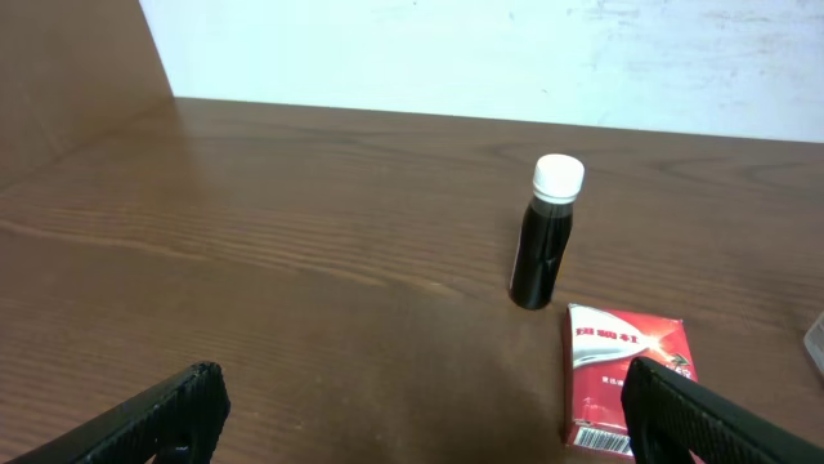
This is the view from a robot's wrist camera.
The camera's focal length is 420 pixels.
In a 1x2 grid whose cells are indexed by decreasing x, which cell contains the red box at (x=610, y=335), column 0 or column 1? -> column 0
Trimming one side off the image so that the part of the red box at (x=610, y=335) is cut out, which side goes, the left or right? -> right
Is the bottle at (x=559, y=169) farther from the left or right edge of the photo? -> left
With columns numbered from the right edge, is the column shift that would bring the bottle at (x=559, y=169) to the centre negative or positive? -> positive
